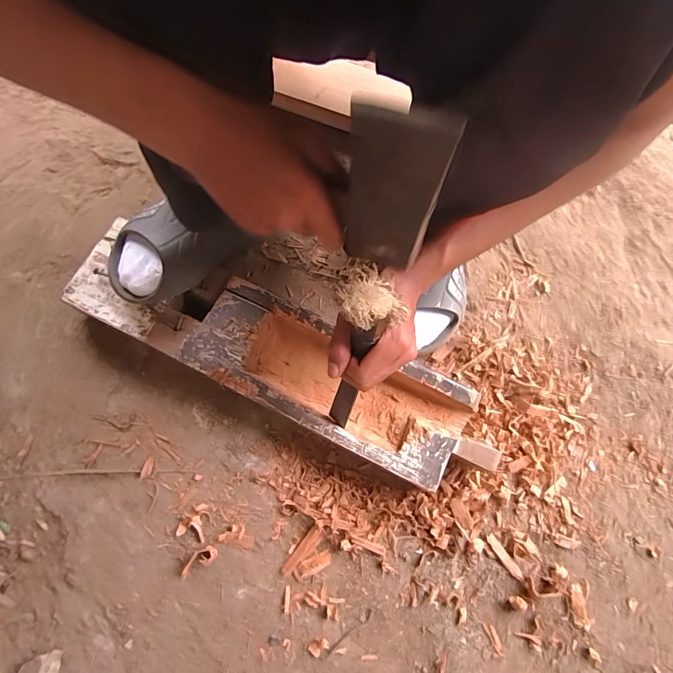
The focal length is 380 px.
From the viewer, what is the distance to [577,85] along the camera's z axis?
0.882 feet

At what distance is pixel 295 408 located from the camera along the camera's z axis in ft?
1.514

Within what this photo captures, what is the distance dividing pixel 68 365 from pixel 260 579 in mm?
392

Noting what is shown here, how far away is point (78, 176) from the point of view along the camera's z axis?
63.1 centimetres

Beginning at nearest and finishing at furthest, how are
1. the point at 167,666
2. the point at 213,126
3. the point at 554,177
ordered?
1. the point at 213,126
2. the point at 554,177
3. the point at 167,666

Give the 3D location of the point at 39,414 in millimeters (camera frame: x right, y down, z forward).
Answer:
(-403, 106, 514)

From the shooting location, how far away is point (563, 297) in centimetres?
56.4

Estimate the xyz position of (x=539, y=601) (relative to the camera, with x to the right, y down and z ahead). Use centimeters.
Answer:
(24.3, 31.7, 45.2)

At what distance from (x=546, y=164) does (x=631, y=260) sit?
15.81 inches

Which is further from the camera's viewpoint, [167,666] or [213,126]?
[167,666]

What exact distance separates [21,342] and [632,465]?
86.3cm

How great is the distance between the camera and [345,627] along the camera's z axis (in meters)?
0.441

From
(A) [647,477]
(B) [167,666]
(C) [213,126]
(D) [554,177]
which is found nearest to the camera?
(C) [213,126]

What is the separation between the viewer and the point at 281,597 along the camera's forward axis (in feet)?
1.480

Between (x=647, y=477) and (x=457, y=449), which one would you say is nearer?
(x=457, y=449)

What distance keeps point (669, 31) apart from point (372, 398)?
40.7 centimetres

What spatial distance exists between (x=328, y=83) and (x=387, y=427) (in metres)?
0.561

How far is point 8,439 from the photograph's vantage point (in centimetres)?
50.6

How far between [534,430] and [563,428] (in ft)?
0.149

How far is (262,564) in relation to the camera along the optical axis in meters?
0.461

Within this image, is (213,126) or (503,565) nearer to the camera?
(213,126)

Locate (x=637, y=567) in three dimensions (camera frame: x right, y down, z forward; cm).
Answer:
(36.8, 28.3, 46.4)

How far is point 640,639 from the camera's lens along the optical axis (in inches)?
17.31
